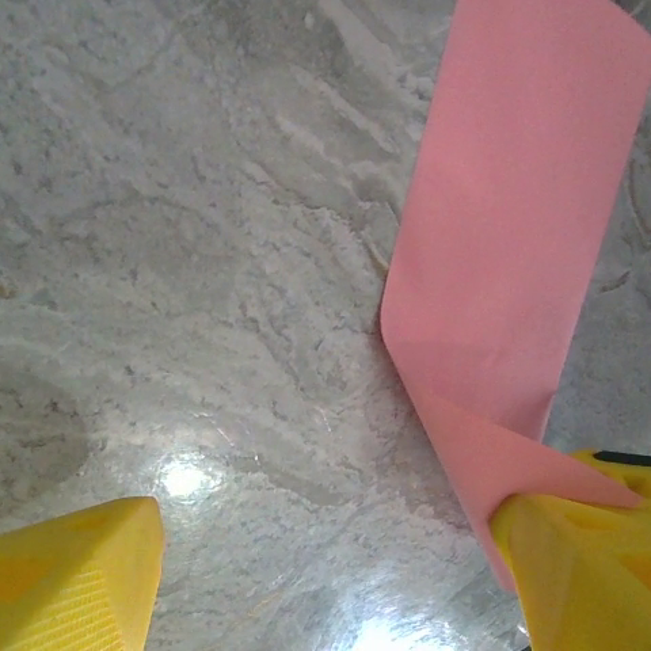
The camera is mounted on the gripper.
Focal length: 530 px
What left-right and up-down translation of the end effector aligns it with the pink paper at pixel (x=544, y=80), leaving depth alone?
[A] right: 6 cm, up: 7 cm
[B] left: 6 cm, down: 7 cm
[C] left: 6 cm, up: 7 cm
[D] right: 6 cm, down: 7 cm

A

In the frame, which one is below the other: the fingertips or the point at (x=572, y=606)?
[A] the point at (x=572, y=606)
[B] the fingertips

A

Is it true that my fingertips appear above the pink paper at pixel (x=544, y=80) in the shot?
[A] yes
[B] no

B

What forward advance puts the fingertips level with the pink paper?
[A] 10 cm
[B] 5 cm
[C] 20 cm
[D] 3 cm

A

